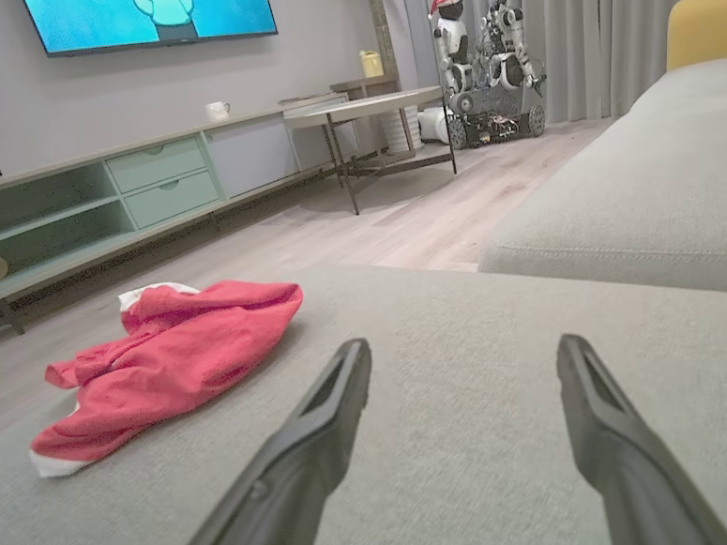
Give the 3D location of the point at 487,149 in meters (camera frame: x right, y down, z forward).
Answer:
(0.814, -0.812, 3.036)

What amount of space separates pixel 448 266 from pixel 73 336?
4.098 feet

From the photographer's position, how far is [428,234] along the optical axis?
1754 mm

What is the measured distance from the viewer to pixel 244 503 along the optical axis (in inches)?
2.65

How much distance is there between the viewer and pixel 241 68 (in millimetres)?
2822

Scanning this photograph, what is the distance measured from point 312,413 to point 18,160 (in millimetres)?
2460

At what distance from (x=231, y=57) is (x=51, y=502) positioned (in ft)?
9.27

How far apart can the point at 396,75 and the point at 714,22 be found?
1.89 meters

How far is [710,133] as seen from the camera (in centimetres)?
74.1

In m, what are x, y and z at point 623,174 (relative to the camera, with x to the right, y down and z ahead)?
(0.385, -0.149, 0.647)

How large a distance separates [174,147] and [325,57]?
145.2cm

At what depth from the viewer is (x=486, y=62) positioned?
3.30 m

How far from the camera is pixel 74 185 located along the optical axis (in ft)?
7.04

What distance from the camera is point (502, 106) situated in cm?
317.3

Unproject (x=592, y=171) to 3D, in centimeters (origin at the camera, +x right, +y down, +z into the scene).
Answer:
(37.2, -16.9, 71.9)

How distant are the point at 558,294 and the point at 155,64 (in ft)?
8.49

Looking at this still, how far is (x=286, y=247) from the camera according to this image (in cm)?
205.4

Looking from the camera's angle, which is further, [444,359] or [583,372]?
[444,359]

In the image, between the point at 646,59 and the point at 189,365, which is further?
the point at 646,59

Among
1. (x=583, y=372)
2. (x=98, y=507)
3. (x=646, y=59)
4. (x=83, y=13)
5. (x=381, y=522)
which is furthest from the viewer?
(x=646, y=59)

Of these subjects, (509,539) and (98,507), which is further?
(98,507)

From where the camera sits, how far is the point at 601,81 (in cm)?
316.6

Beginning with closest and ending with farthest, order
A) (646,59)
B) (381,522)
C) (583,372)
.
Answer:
(583,372)
(381,522)
(646,59)
